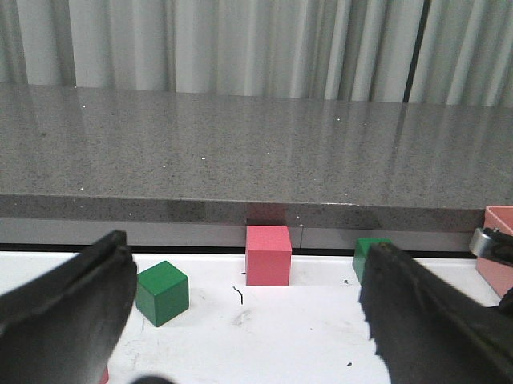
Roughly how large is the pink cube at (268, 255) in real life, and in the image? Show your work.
Actual size: about 8.2 cm
Edges: (268, 226), (268, 285)
Size in pixels = 285 - 226 = 59 px
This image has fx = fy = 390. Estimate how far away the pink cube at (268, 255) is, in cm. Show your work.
Distance from the camera = focal length * actual size / size in pixels = 390 * 8.2 / 59 = 54.2 cm
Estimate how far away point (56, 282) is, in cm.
7.7
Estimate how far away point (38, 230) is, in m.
0.58
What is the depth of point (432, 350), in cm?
8.0
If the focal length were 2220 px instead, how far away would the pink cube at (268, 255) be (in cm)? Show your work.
Distance from the camera = focal length * actual size / size in pixels = 2220 * 8.2 / 59 = 308.5 cm
